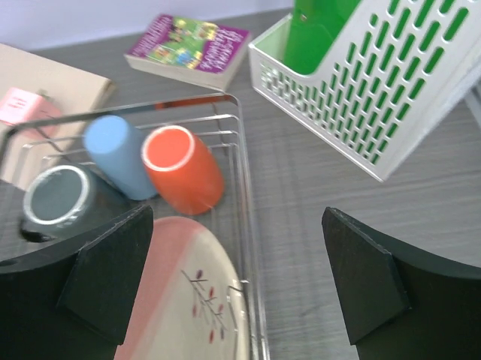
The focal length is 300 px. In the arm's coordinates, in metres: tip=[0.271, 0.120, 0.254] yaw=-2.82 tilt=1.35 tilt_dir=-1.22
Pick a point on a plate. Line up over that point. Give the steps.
Plate: pixel (189, 313)
Going straight down, the gripper lands at: (265, 283)
Offset right in the image: about -0.062 m
Offset up in the image: about -0.040 m
Image right, in the arm's axes = (cos(yaw), sin(yaw)) = (cos(-2.82), sin(-2.82)) = (-0.949, -0.316)
Image up, in the arm's axes = (-sin(yaw), cos(yaw)) = (0.316, -0.949)
Move = offset right * image right + offset up * image up = -0.062 * (-0.949, -0.316) + (-0.040) * (0.316, -0.949) = (0.046, 0.058) m
Target = tip + move = (0.271, 0.120) + (0.046, 0.058) = (0.317, 0.178) m
Distance to move = sqrt(0.046^2 + 0.058^2) = 0.074 m
Already lined up (within 0.02 m)? 0.074 >= 0.02, so no
